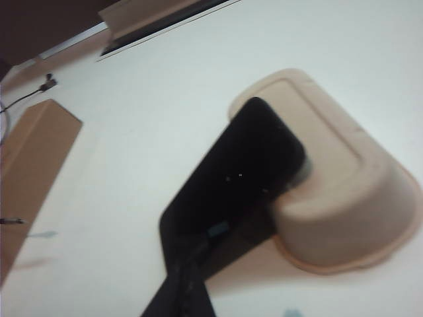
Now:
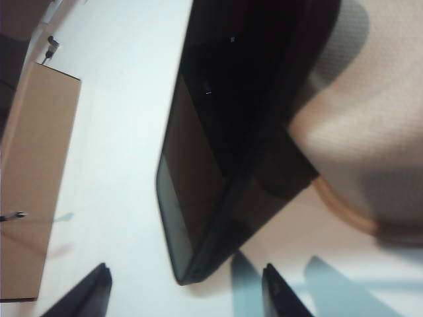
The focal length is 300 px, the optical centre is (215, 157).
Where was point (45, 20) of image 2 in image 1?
[42, 56]
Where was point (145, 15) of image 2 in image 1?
[162, 98]
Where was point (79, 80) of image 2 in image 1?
[81, 122]
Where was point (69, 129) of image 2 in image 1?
[62, 160]
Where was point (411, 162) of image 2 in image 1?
[322, 229]
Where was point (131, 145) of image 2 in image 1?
[133, 188]
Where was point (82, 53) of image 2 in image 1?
[88, 101]
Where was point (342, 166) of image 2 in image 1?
[295, 226]
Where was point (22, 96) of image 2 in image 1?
[35, 123]
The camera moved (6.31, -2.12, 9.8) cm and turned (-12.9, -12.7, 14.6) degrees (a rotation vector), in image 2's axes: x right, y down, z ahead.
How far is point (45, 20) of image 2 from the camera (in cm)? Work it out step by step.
In image 1: (42, 56)
Lens distortion: small
Without the rotation = (42, 56) rotated by (12.9, 12.7, -14.6) degrees = (84, 30)
Disparity in x = 84 − 45 = 39 px
Pixels from centre = 84 − 215 = -131 px
Depth = (focal length × move right − pixels from centre × move ahead) ÷ disparity = (300 × 6.31 − (-131) × 9.8) ÷ 39 = (1893 − (-1283.8)) ÷ 39 = 3176.8 ÷ 39 = 81.5 cm
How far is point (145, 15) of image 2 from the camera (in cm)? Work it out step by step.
In image 1: (162, 98)
Lens distortion: small
Without the rotation = (162, 98) rotated by (12.9, 12.7, -14.6) degrees = (205, 34)
Disparity in x = 205 − 145 = 60 px
Pixels from centre = 205 − 215 = -10 px
Depth = (focal length × move right − pixels from centre × move ahead) ÷ disparity = (300 × 6.31 − (-10) × 9.8) ÷ 60 = (1893 − (-98)) ÷ 60 = 1991 ÷ 60 = 33.2 cm
